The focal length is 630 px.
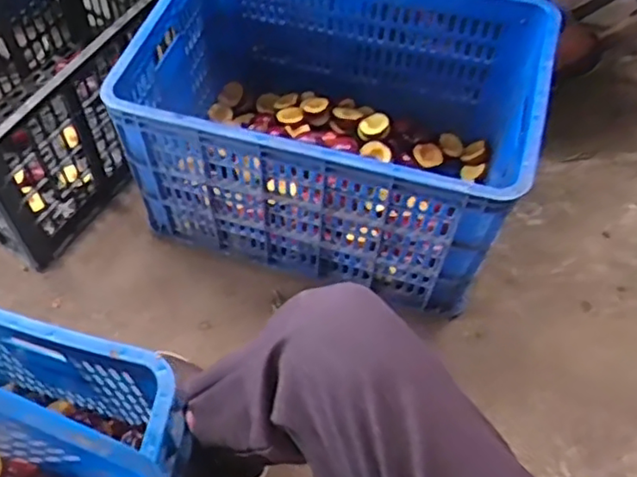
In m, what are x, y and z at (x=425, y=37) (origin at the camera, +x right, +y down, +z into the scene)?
(0.161, -0.311, 0.999)

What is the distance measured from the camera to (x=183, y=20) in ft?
3.18

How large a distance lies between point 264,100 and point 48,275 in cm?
50.8

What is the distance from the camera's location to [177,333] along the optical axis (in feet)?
3.33

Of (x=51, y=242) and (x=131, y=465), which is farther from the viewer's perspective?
(x=51, y=242)

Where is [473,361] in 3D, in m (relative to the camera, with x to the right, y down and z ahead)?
(0.221, 0.179, 0.940)

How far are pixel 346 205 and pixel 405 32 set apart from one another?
33.5cm

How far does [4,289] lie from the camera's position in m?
1.06

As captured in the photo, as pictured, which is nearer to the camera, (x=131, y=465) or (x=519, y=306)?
(x=131, y=465)

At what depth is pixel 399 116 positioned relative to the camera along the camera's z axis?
44.83 inches

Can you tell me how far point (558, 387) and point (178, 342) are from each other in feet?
1.86

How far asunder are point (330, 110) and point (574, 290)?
48.3 cm

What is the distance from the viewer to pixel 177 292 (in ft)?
3.41

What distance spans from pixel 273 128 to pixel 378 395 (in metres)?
0.73

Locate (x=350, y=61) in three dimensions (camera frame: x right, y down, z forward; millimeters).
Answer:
(50, -297, 1068)

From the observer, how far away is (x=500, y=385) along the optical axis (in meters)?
0.92

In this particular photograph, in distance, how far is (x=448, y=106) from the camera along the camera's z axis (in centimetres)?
109.1

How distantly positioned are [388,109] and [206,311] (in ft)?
1.56

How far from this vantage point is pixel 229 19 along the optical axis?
1.07 metres

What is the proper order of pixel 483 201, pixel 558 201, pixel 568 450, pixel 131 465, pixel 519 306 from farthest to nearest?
1. pixel 558 201
2. pixel 519 306
3. pixel 568 450
4. pixel 483 201
5. pixel 131 465

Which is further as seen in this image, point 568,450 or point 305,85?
point 305,85

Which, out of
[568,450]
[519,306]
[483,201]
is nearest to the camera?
[483,201]

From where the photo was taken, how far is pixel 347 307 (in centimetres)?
48.4
